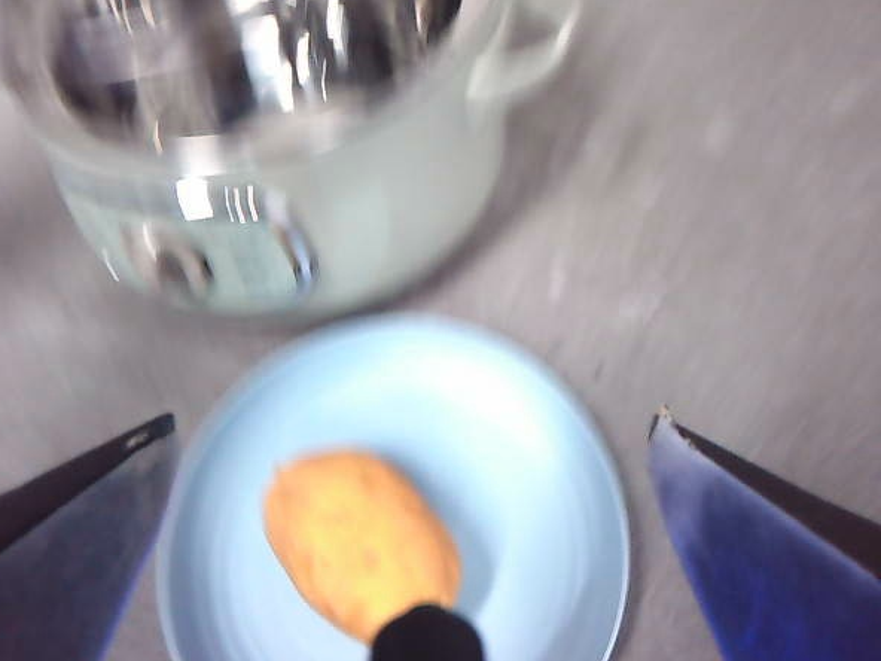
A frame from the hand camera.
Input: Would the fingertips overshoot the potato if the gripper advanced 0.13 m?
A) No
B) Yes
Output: B
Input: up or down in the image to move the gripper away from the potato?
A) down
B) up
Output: B
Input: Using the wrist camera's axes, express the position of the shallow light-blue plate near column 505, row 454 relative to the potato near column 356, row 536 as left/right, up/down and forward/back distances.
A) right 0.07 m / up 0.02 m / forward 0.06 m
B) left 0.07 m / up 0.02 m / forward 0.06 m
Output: A
